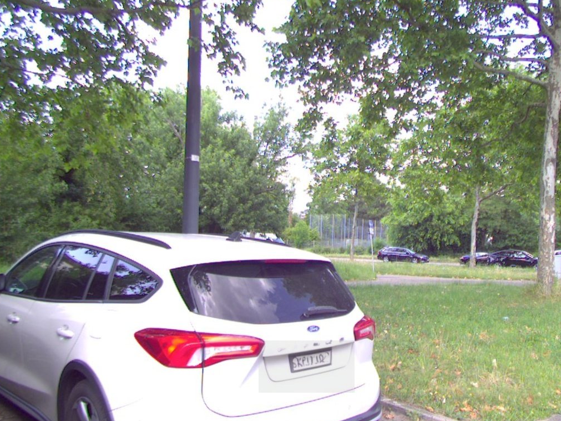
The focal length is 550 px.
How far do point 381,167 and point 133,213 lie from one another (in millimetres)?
22816

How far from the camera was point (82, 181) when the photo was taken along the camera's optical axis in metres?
23.8

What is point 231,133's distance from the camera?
1150 inches

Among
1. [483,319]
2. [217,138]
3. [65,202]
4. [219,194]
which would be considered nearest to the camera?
[483,319]

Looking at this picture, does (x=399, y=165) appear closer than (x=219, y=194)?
No

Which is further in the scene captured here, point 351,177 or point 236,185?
point 351,177

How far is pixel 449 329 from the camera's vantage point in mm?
8122

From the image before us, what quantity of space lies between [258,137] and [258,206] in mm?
3654

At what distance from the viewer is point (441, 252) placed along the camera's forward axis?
65.2m

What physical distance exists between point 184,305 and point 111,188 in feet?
69.2

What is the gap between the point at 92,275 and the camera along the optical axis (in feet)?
11.9

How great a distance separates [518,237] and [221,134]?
44050 millimetres

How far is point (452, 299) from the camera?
12.0 metres

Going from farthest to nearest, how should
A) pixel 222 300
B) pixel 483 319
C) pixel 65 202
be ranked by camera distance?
pixel 65 202 > pixel 483 319 > pixel 222 300

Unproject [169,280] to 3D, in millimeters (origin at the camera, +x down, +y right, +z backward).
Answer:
(367, -594, -3004)

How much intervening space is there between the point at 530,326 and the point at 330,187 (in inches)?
1339

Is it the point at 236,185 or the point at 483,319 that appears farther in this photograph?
the point at 236,185

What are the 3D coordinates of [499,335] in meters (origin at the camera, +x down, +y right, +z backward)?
(1.71, 3.13, -7.58)

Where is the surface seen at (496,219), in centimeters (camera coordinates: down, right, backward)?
(88, 2411, -5989)

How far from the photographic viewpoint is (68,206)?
2139cm

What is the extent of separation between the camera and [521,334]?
7398mm

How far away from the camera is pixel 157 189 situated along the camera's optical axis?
26100mm

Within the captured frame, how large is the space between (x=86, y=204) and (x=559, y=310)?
18.7m
